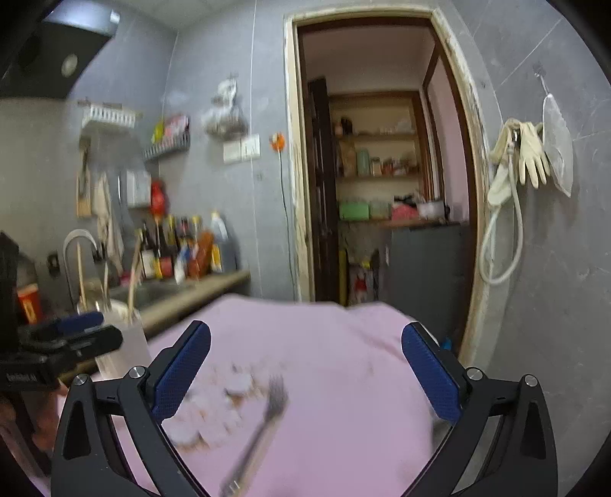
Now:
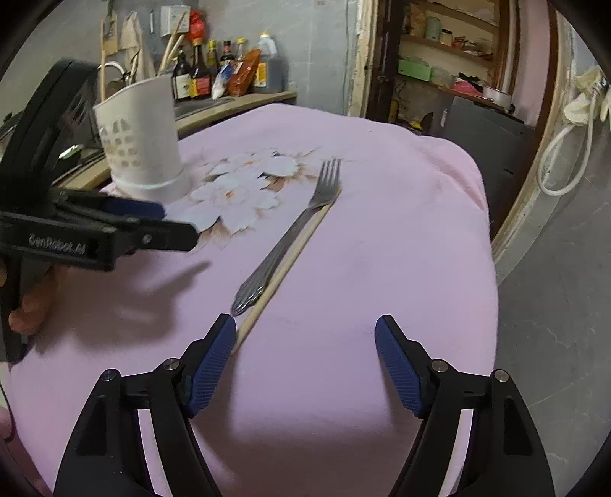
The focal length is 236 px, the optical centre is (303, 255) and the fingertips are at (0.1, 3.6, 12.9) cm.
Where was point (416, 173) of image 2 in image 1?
[353, 357]
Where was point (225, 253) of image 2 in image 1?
[208, 460]
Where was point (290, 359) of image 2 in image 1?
out of view
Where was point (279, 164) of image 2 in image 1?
[237, 381]
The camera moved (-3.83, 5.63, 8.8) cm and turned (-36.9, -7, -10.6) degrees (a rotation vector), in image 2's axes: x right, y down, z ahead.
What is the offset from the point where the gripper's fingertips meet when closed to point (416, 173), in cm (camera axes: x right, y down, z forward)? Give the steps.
Match in image 1: (353, 357)
Lens distortion: too large to triangulate
Estimated depth: about 26.5 cm
Right of the camera: about 14.5 cm
Down from the camera: about -10.5 cm
Offset = (right, down, depth) - fingertips = (14.5, -10.5, 26.5) - (0.1, 3.6, 12.9) = (14.4, -14.1, 13.6) cm
Between the fingers? no
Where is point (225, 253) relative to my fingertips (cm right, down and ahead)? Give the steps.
Match in image 1: (208, 460)
Lens distortion: too large to triangulate
Estimated depth: about 16.7 cm
Right of the camera: about -5.8 cm
Down from the camera: about -0.1 cm
Offset = (right, down, depth) - fingertips = (-5.8, -0.1, 16.7) - (0.1, 3.6, 12.9) = (-5.9, -3.7, 3.8) cm
Between the fingers? no
